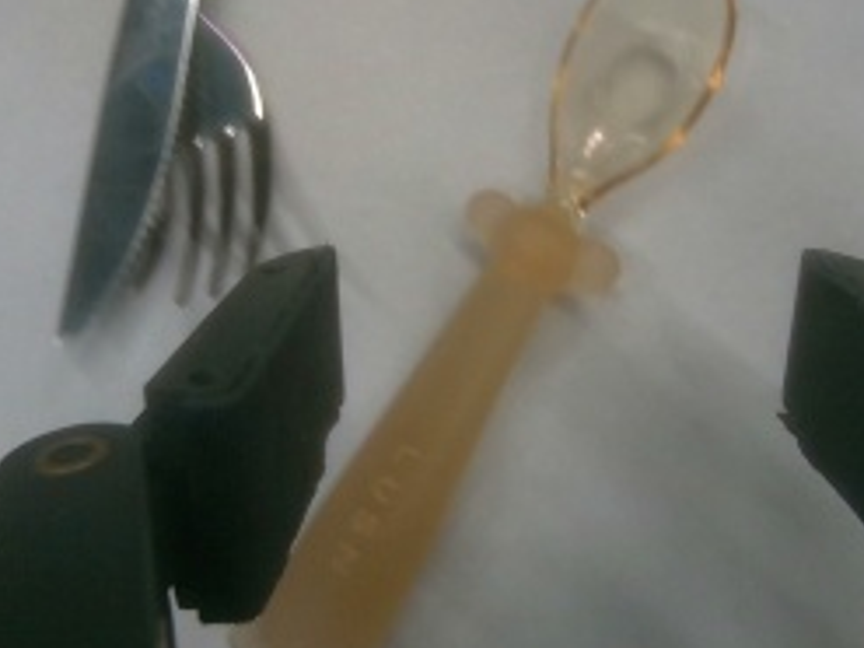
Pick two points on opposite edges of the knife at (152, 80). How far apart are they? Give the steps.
Real span ≈ 1.4 cm
Edges: (111, 72), (183, 87)
Span in pixels = √((183 − 111)² + (87 − 72)²) = 74 px
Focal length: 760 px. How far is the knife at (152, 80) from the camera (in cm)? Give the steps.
Distance = focal length × real span ÷ span in pixels = 760 × 1.4 ÷ 74 = 14.4 cm
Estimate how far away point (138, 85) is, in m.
0.141
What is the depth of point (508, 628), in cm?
11.7
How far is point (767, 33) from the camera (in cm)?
14.2
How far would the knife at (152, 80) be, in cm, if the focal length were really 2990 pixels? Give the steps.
Distance = focal length × real span ÷ span in pixels = 2990 × 1.4 ÷ 74 = 56.6 cm
